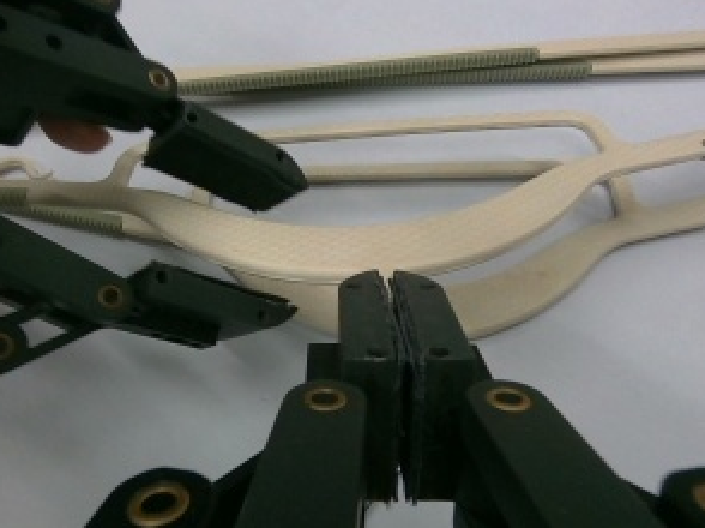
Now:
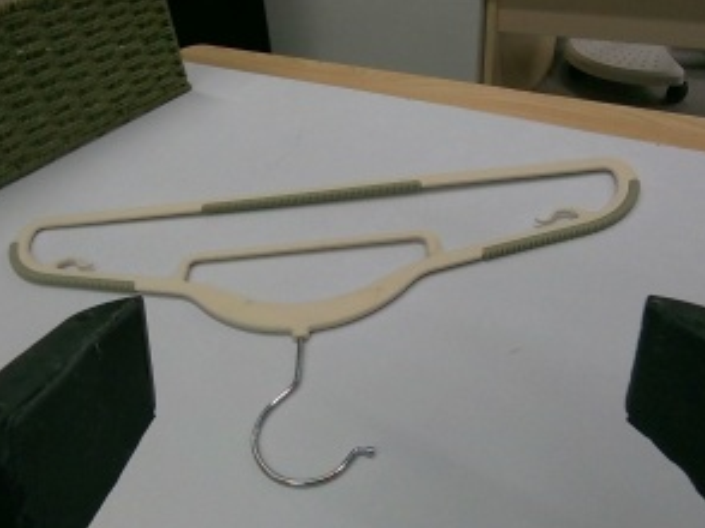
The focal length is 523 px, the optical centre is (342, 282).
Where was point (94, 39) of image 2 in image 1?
out of view
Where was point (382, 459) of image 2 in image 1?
out of view
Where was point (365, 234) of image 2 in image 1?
[500, 153]
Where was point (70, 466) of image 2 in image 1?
on the gripper
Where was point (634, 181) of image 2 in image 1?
out of view
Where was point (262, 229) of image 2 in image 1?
[324, 128]
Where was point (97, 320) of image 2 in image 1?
on the gripper
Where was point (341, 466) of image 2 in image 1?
out of view
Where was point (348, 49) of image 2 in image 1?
out of view
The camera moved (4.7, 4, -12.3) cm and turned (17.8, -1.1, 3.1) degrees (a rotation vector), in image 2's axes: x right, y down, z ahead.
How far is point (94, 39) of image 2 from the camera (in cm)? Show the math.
In image 1: out of view, so can't triangulate
Depth ≈ 44.1 cm
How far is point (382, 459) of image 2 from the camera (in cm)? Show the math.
In image 1: out of view, so can't triangulate
Depth ≈ 21.0 cm
